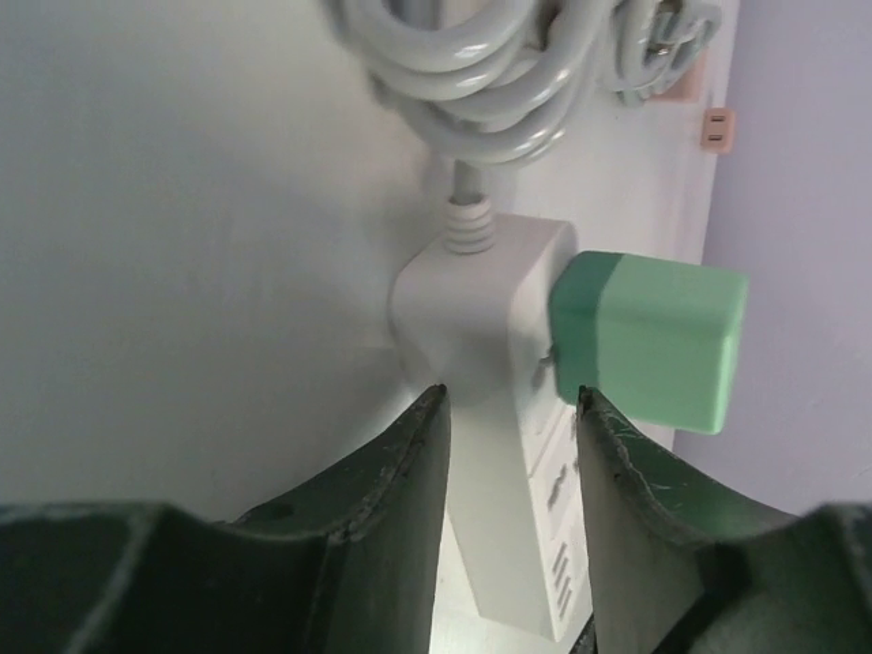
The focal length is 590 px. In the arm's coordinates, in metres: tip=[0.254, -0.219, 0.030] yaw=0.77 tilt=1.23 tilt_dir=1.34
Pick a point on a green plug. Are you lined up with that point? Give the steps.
Green plug: pixel (646, 312)
Going straight down, the gripper lands at: (513, 398)
Offset right in the picture ≈ 0.008 m
Offset up in the picture ≈ 0.024 m
Picture right, in the arm's axes = (cos(yaw), sin(yaw)) = (cos(0.77), sin(0.77)) = (0.718, 0.696)
Picture up, in the arm's axes = (-sin(yaw), cos(yaw)) = (-0.696, 0.718)
Move = offset right · picture right + offset up · picture up = 0.008 · (0.718, 0.696) + 0.024 · (-0.696, 0.718) = (-0.011, 0.023) m
Goal = tip + move = (0.254, -0.219) + (-0.011, 0.023) = (0.243, -0.196) m
Length of the move = √((-0.011)² + 0.023²) = 0.025 m
Lined up (within 0.02 m)? 0.025 ≥ 0.02, so no
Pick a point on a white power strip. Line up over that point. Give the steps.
White power strip: pixel (470, 300)
Going straight down, the gripper lands at: (513, 398)
Offset right in the picture ≈ -0.012 m
Offset up in the picture ≈ 0.029 m
Picture right, in the arm's axes = (cos(yaw), sin(yaw)) = (cos(0.77), sin(0.77)) = (0.718, 0.696)
Picture up, in the arm's axes = (-sin(yaw), cos(yaw)) = (-0.696, 0.718)
Move = offset right · picture right + offset up · picture up = -0.012 · (0.718, 0.696) + 0.029 · (-0.696, 0.718) = (-0.029, 0.012) m
Goal = tip + move = (0.254, -0.219) + (-0.029, 0.012) = (0.225, -0.207) m
Length of the move = √((-0.029)² + 0.012²) = 0.031 m
Lined up before the move (within 0.02 m)? 0.031 ≥ 0.02, so no
